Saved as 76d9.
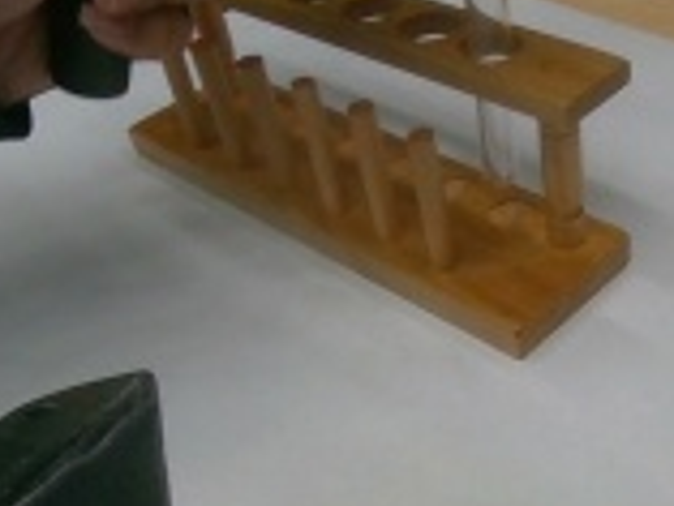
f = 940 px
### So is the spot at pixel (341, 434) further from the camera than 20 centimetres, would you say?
Yep

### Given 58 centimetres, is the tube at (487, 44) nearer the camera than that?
Yep

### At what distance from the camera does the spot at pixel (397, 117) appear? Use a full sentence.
The range from the camera to the spot at pixel (397, 117) is 47.0 centimetres.

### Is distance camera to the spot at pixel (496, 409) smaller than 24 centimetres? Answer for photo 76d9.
Nope

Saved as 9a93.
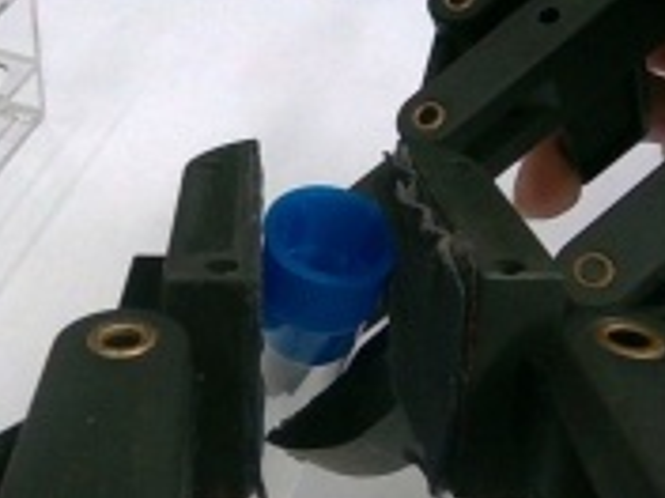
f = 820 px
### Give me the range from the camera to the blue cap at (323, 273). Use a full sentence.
Seen from the camera, the blue cap at (323, 273) lies at a depth of 9.2 centimetres.

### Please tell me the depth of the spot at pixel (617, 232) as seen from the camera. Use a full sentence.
In this image, the depth of the spot at pixel (617, 232) is roughly 10.9 centimetres.

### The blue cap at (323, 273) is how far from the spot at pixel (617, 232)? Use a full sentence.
The blue cap at (323, 273) lies at a distance from the spot at pixel (617, 232) of about 4.1 centimetres.

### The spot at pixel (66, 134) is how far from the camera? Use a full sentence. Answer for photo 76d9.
The spot at pixel (66, 134) sits 51.6 centimetres from the camera.

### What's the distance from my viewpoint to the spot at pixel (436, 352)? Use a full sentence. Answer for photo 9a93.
The spot at pixel (436, 352) sits 8.2 centimetres from the camera.

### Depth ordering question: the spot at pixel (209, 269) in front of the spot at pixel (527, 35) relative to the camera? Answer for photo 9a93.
Yep

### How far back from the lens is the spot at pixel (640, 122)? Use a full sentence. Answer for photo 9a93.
The estimated depth of the spot at pixel (640, 122) from the camera is 15.9 centimetres.

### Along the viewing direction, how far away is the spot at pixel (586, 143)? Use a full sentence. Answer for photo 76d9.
The spot at pixel (586, 143) is at a depth of 42.3 centimetres.

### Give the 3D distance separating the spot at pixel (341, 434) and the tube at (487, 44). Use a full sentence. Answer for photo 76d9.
The estimated distance from the tube at (487, 44) to the spot at pixel (341, 434) is 14.0 centimetres.

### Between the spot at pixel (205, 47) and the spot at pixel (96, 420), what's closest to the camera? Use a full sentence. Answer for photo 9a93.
Weighing the spot at pixel (205, 47) against the spot at pixel (96, 420) for camera distance, the nearer is the spot at pixel (96, 420).

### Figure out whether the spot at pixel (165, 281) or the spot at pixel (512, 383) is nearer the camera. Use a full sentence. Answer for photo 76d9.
Measured from the camera, the closer of the spot at pixel (512, 383) and the spot at pixel (165, 281) is the spot at pixel (512, 383).

